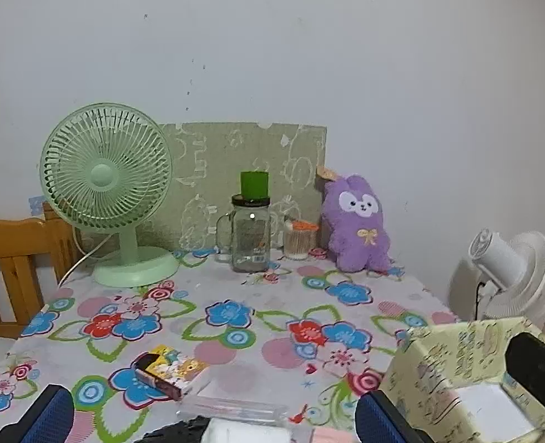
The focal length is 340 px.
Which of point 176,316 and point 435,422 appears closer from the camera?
point 435,422

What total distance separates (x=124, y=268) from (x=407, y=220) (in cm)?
67.6

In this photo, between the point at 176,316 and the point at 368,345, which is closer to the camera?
the point at 368,345

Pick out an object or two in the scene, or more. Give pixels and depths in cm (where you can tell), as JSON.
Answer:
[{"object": "small jar", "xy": [299, 238], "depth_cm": 70.5}, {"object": "green cup", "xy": [254, 185], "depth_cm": 61.3}, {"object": "green fan", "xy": [110, 191], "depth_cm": 47.4}, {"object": "purple plush bunny", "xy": [360, 222], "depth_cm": 68.0}, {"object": "yellow printed open box", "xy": [460, 391]}, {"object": "colourful box", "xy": [174, 369], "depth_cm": 32.7}]

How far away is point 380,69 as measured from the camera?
72.9 centimetres

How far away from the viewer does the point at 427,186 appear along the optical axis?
822 millimetres

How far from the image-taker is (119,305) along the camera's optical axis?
49.3 centimetres

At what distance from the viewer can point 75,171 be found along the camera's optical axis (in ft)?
1.48

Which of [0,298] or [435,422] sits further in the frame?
[0,298]

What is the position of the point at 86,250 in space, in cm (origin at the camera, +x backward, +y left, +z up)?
(-71.0, 43.0, -5.5)

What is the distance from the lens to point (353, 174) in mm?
781

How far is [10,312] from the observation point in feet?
2.22

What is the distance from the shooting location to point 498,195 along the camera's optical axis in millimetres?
872

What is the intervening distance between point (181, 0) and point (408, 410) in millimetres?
799

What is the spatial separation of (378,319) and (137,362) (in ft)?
1.17

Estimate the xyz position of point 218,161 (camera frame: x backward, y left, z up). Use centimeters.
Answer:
(-72.2, 11.2, 13.0)

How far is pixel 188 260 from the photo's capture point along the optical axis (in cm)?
68.8

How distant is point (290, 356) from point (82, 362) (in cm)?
26.1
